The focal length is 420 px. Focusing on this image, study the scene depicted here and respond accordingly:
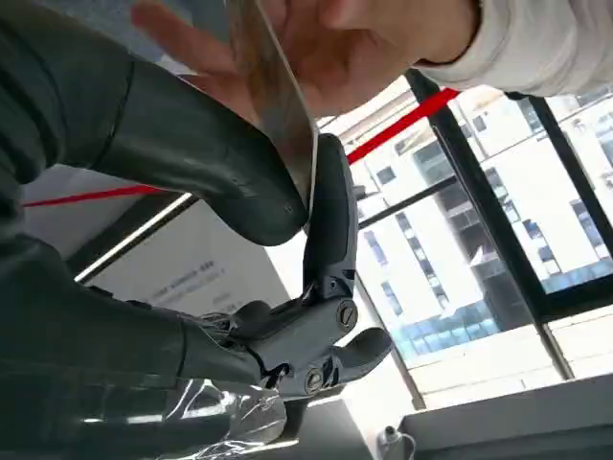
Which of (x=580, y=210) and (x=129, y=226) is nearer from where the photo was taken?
(x=580, y=210)

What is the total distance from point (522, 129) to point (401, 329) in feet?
6.99

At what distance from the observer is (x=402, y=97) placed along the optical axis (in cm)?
374.9

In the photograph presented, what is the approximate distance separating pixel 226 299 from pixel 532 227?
269.9cm

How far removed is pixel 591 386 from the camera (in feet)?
9.06

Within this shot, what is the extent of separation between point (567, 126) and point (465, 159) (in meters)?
0.73

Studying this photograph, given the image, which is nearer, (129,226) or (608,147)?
(608,147)

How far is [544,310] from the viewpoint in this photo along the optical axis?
3.14 metres

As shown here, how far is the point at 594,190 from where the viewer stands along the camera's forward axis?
285.8 centimetres

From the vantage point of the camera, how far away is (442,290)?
381.5cm

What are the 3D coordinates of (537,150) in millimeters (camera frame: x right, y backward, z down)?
(1733, -3056, -593)

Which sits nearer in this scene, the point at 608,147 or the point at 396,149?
the point at 608,147

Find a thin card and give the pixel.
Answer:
(276, 104)

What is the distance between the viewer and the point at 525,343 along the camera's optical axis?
137.10 inches

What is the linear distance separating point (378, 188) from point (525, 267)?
1.47 m

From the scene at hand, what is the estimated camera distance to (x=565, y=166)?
2.93 meters

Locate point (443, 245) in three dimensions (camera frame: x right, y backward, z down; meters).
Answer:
(1.246, -3.730, 0.144)

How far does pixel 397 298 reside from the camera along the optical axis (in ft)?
13.36
